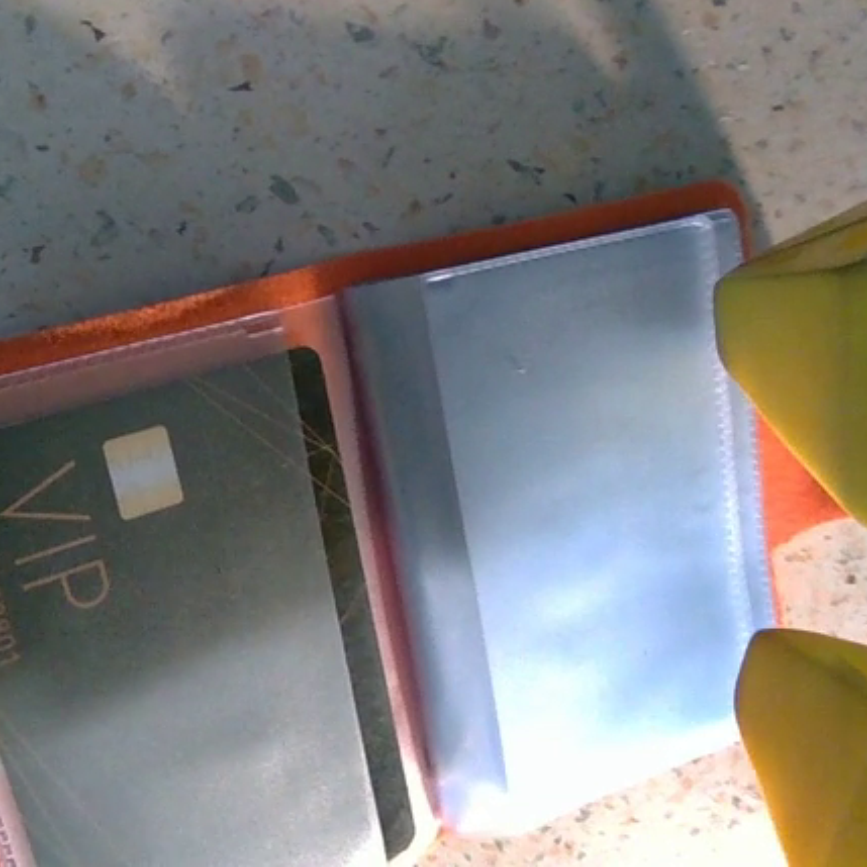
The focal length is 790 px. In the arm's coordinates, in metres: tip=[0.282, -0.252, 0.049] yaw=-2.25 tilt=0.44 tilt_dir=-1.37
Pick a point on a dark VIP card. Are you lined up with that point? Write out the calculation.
Dark VIP card: pixel (154, 647)
Spot straight below the gripper: (303, 598)
Gap right in the image ~ -0.021 m
Gap up in the image ~ -0.003 m
Image right, in the arm's axes = (cos(yaw), sin(yaw)) = (cos(-2.25), sin(-2.25)) = (-0.628, -0.778)
Image up, in the arm's axes = (-sin(yaw), cos(yaw)) = (0.778, -0.628)
Move = gap right * image right + gap up * image up = -0.021 * (-0.628, -0.778) + (-0.003) * (0.778, -0.628) = (0.011, 0.018) m
Target = tip + move = (0.282, -0.252) + (0.011, 0.018) = (0.293, -0.234) m
Length of the move = sqrt(0.011**2 + 0.018**2) = 0.021 m
Lined up (within 0.02 m)? 0.021 >= 0.02, so no
